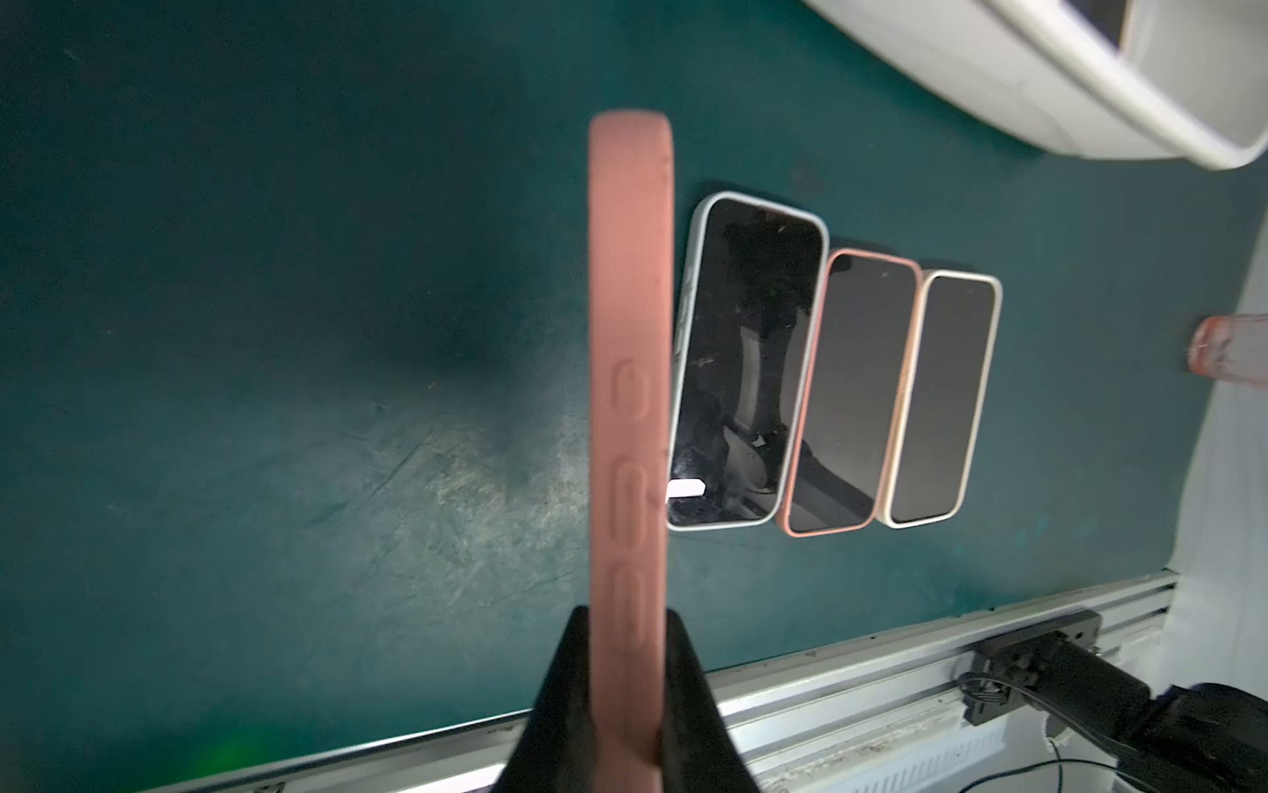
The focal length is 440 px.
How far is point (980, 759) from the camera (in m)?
0.39
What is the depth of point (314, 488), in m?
0.16
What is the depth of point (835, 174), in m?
0.23
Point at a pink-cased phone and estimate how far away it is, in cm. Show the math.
Pixel: (631, 141)
Edges: (590, 451), (668, 451)
Span in pixels = 668 − 590 = 78 px
Physical span ≈ 1.1 cm
Depth = focal length × physical span / span in pixels = 440 × 1.1 / 78 = 6.2 cm
